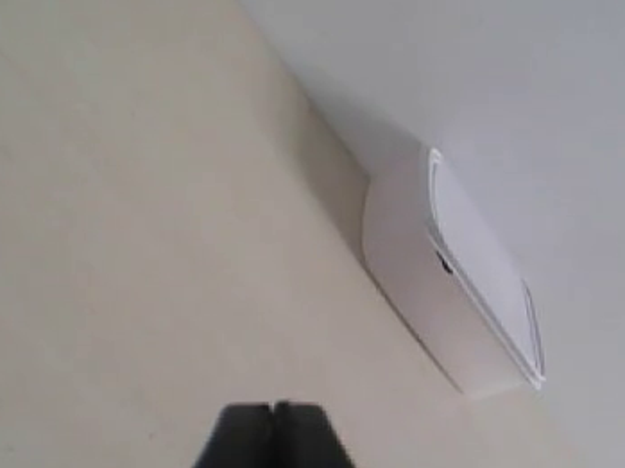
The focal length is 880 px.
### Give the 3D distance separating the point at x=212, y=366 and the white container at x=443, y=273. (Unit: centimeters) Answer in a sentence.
The vector from the point at x=212, y=366 to the white container at x=443, y=273 has a length of 25.8 cm.

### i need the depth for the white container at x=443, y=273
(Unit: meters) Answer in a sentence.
From the viewpoint of this photo, the white container at x=443, y=273 is 0.637 m away.

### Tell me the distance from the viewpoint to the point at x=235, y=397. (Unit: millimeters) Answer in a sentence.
In camera coordinates, the point at x=235, y=397 has a depth of 430 mm.

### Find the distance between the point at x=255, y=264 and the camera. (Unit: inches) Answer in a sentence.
Relative to the camera, the point at x=255, y=264 sits at a depth of 19.9 in.

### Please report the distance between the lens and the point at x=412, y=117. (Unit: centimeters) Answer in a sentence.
Looking through the camera, the point at x=412, y=117 is about 71.0 cm away.

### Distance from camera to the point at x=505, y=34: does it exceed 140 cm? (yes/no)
no

